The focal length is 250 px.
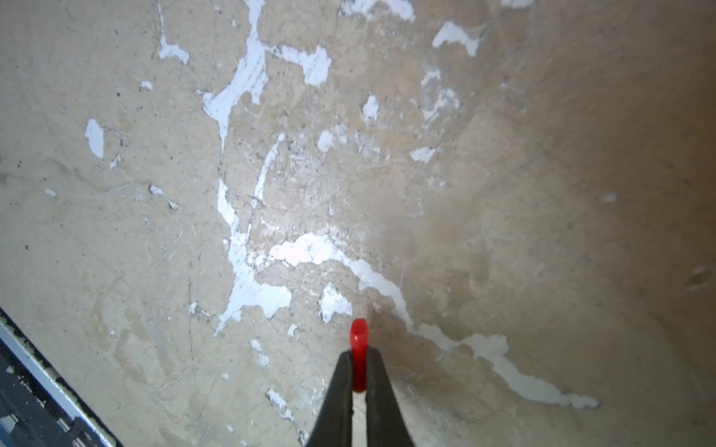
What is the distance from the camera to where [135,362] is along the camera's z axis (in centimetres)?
13.6

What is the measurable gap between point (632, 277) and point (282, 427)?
0.157 metres

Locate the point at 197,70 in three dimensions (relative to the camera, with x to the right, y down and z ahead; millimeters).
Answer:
(-70, -63, 110)

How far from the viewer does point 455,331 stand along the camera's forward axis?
10.1cm

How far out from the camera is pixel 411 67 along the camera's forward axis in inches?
3.69

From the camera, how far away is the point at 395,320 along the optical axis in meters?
0.106

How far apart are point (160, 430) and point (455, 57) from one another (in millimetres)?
222

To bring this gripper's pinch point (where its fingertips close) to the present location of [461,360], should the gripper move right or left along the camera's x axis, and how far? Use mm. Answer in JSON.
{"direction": "right", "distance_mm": 42}

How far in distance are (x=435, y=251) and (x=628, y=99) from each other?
0.255 feet

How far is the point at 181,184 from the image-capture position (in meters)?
0.118

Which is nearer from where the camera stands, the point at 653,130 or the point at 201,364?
the point at 653,130

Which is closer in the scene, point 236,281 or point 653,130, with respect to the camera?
point 653,130

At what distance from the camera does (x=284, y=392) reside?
0.120 metres

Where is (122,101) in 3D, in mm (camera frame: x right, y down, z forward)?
(-112, -54, 119)

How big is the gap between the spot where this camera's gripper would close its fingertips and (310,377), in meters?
0.035

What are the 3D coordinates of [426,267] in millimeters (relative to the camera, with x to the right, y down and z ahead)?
(28, 17, 101)

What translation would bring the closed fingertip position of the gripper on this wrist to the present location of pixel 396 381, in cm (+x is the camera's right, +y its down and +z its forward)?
(1.7, 1.3, 1.3)

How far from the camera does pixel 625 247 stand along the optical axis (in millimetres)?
87

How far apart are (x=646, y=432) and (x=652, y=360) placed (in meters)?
0.026

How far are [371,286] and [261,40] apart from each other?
0.105m

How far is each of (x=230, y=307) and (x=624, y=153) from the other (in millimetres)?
166

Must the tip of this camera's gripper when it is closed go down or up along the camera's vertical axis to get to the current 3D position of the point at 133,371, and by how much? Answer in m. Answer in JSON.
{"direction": "down", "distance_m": 0.025}

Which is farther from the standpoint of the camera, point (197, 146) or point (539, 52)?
point (197, 146)

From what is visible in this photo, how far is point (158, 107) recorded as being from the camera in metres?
0.116

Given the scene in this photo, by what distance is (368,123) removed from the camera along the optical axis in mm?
99
